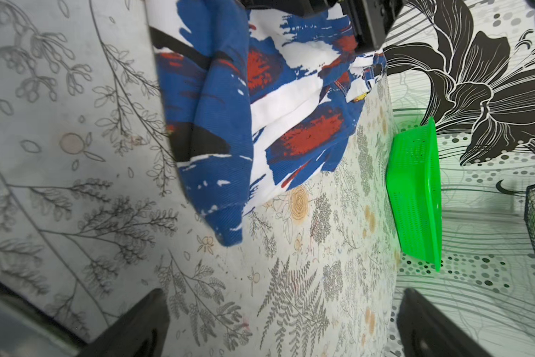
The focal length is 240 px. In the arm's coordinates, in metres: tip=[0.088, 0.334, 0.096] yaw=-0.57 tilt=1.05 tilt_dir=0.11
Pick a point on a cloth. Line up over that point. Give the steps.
Cloth: at (266, 80)
Where the gripper would land: (169, 261)
Offset right in the picture ≈ 0.059 m
Offset up in the picture ≈ 0.126 m
Picture right, in the arm's axes = (cos(yaw), sin(yaw)) = (cos(-0.57), sin(-0.57)) = (0.842, -0.540)
Picture up, in the arm's axes = (-sin(yaw), cos(yaw)) = (0.540, 0.842)
Move = offset right · picture right + offset up · picture up = 0.059 · (0.842, -0.540) + 0.126 · (0.540, 0.842) = (0.118, 0.074) m
Goal = tip + move = (0.088, 0.334) + (0.118, 0.074) = (0.206, 0.408) m
Length of the move = √(0.118² + 0.074²) = 0.139 m
Lined up already (within 0.02 m)? 0.139 ≥ 0.02, so no
